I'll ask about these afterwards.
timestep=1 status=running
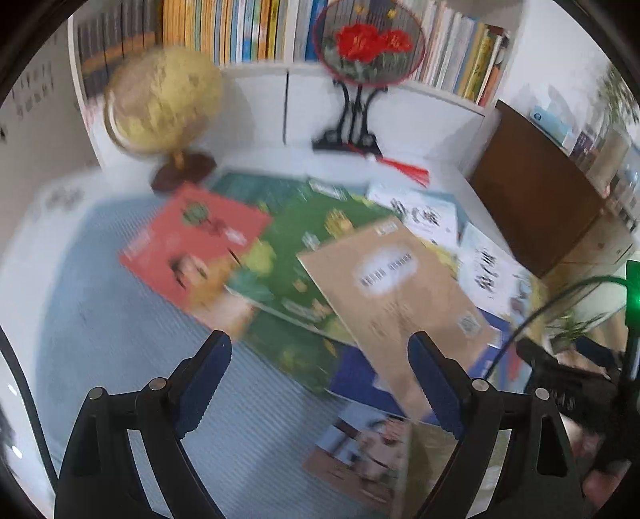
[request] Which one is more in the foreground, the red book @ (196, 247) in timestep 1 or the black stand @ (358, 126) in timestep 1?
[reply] The red book.
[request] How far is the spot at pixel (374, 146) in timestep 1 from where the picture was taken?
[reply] The spot at pixel (374, 146) in timestep 1 sits about 48.5 cm away.
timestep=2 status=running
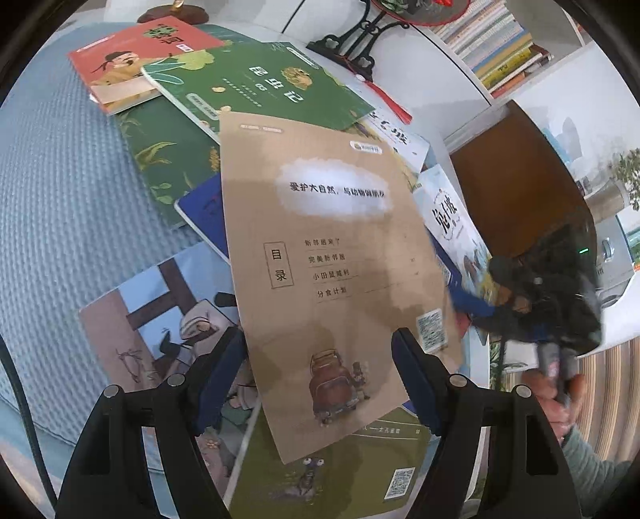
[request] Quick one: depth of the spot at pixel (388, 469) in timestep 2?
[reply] That's 12.8 cm.
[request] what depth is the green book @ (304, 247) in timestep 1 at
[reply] Estimated at 30.2 cm.
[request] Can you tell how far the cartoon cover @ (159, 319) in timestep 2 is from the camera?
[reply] Around 10.2 cm.
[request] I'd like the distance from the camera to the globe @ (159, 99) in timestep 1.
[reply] The camera is 20.8 cm from the globe @ (159, 99) in timestep 1.
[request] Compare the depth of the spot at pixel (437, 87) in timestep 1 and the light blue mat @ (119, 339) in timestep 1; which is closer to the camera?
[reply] That would be the light blue mat @ (119, 339) in timestep 1.
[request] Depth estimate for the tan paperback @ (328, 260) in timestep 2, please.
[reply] 15.2 cm from the camera.
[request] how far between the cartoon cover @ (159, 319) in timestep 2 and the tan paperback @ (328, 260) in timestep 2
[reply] Around 10.3 cm, point to point.
